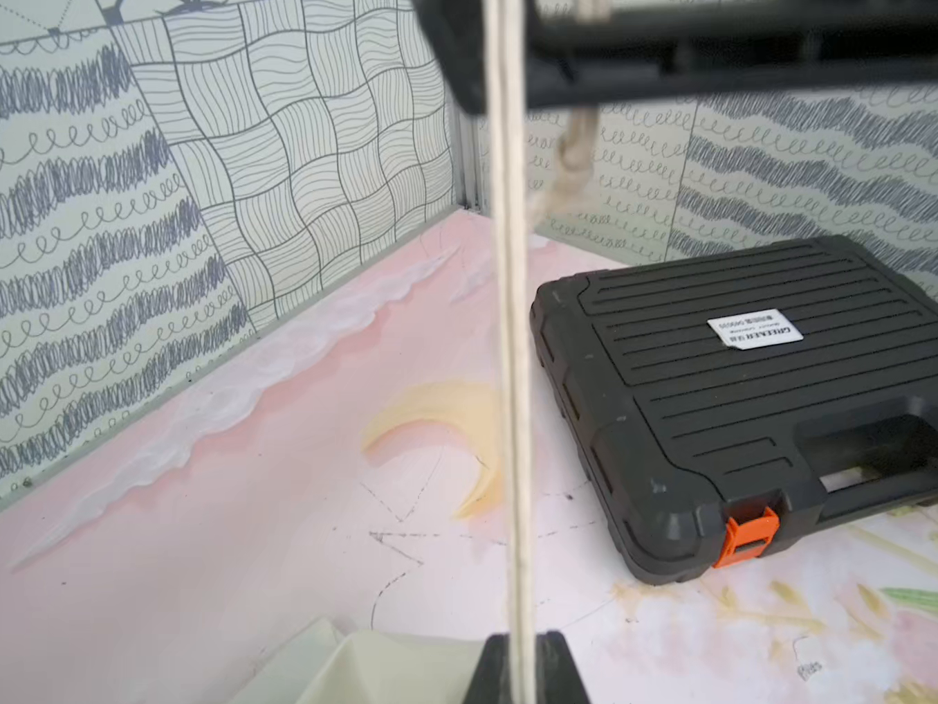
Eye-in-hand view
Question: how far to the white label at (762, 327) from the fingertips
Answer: Roughly 15.4 in.

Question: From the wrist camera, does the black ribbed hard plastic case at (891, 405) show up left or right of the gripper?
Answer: Right, no doubt.

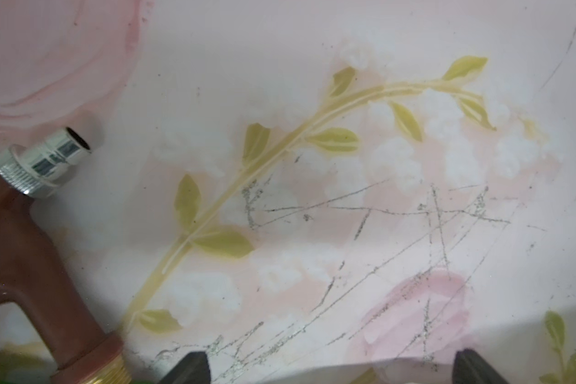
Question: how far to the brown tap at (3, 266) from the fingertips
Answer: Roughly 5.6 in.

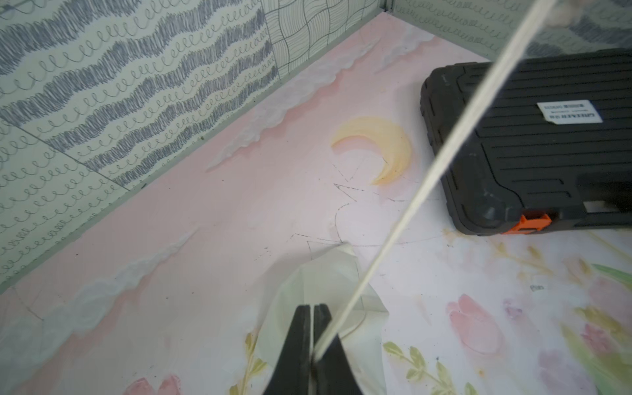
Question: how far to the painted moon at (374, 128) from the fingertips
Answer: Roughly 16.2 in.

